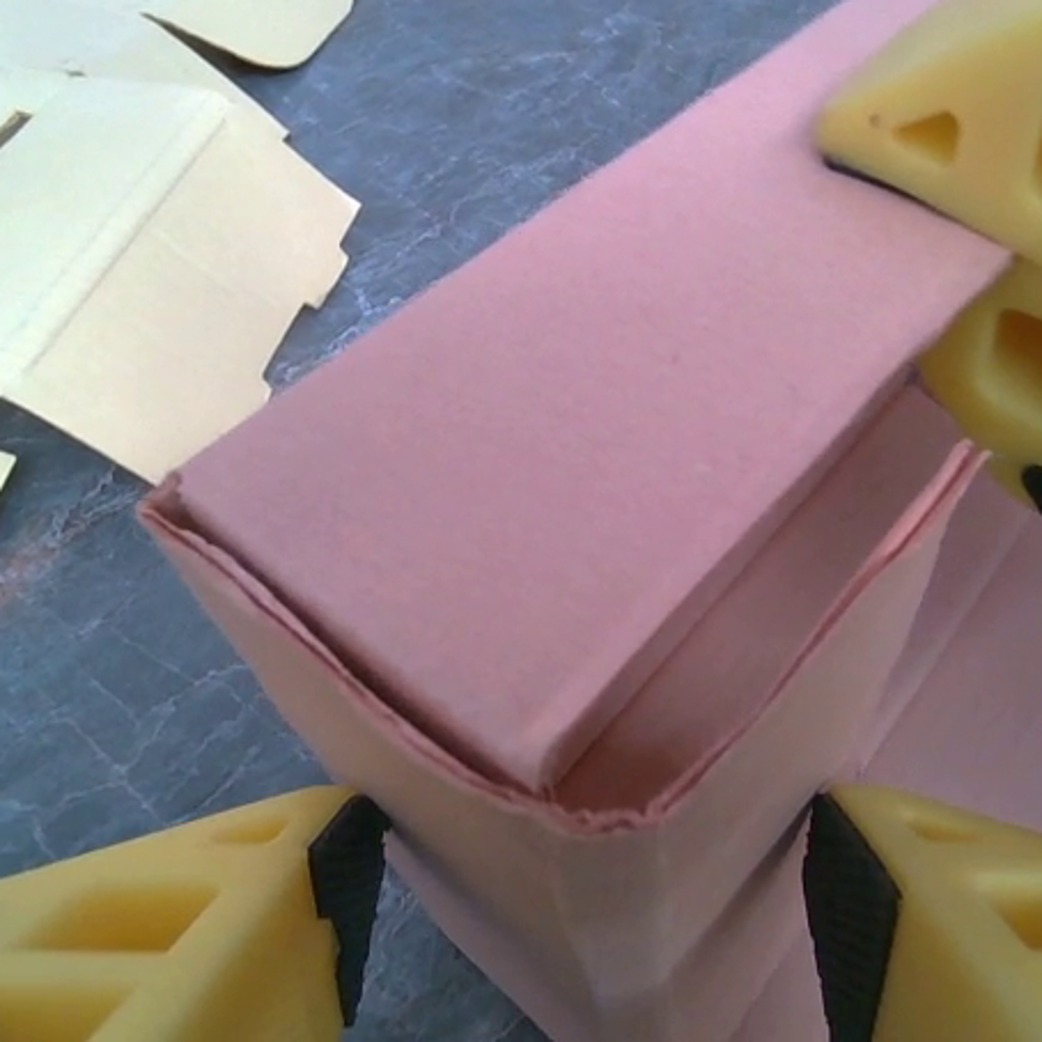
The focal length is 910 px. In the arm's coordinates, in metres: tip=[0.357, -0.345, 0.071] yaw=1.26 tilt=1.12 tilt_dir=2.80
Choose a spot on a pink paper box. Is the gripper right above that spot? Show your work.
Pink paper box: at (618, 400)
Going straight down, the gripper lands at: (594, 827)
Error right in the picture ≈ -0.001 m
Error up in the picture ≈ 0.016 m
Picture right, in the arm's axes = (cos(yaw), sin(yaw)) = (cos(1.26), sin(1.26)) = (0.306, 0.952)
Picture up, in the arm's axes = (-sin(yaw), cos(yaw)) = (-0.952, 0.306)
Move = error right · picture right + error up · picture up = -0.001 · (0.306, 0.952) + 0.016 · (-0.952, 0.306) = (-0.016, 0.004) m
Target = tip + move = (0.357, -0.345) + (-0.016, 0.004) = (0.341, -0.341) m
Distance to move = √((-0.016)² + 0.004²) = 0.016 m
Lined up (within 0.02 m)? 0.016 < 0.02, so yes
